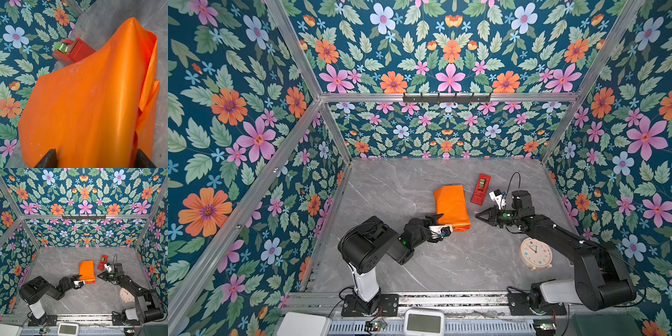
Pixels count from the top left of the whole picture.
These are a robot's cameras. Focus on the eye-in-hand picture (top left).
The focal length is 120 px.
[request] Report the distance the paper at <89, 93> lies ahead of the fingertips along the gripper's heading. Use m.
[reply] Around 0.036 m
